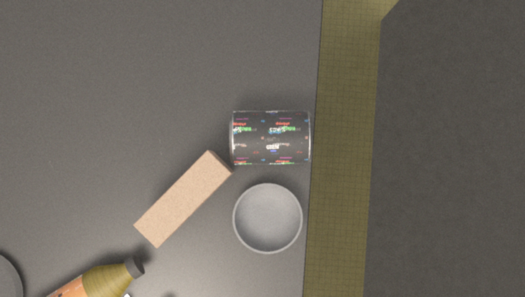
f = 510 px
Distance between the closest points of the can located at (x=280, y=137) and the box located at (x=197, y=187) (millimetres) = 8
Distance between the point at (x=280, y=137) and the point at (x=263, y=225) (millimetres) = 143
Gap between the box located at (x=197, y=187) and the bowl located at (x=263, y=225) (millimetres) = 30
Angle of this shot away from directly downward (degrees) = 2
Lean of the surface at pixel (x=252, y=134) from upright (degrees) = 86
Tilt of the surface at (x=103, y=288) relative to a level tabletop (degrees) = 26
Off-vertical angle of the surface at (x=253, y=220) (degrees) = 90
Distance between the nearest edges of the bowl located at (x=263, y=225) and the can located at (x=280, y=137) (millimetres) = 27
